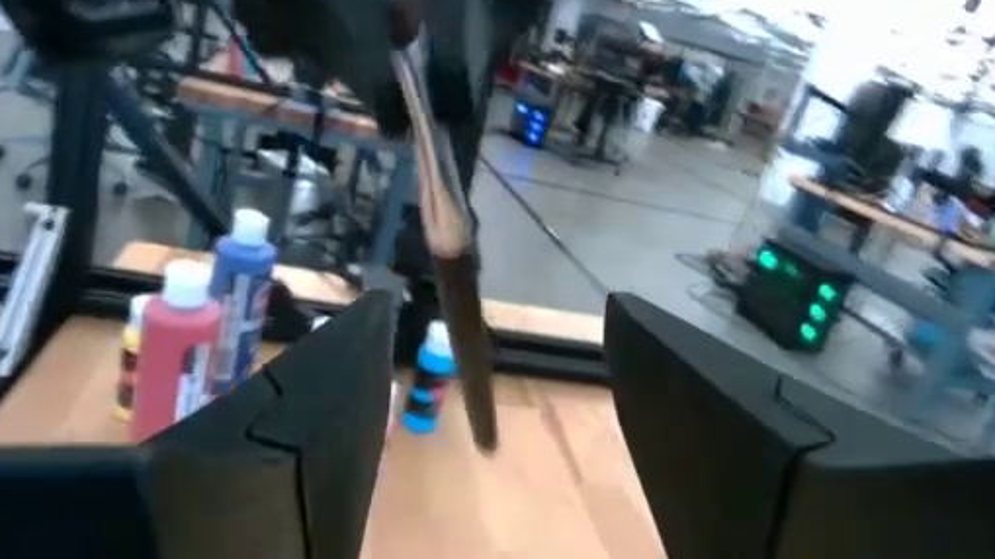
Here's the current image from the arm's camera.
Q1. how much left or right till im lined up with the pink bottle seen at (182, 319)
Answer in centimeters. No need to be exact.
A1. 18 cm to the left, roughly.

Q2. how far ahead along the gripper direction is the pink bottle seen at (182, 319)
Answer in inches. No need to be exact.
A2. 10 in in the pointing direction.

